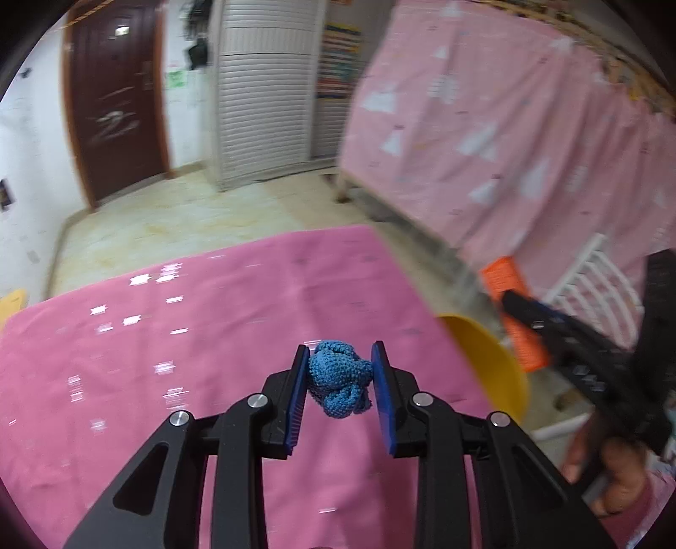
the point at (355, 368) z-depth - 103 mm
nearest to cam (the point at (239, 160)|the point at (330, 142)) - The point at (239, 160)
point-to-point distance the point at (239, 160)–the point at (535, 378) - 2329 mm
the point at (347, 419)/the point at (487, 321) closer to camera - The point at (347, 419)
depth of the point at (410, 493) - 133 mm
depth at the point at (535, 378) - 1028 mm
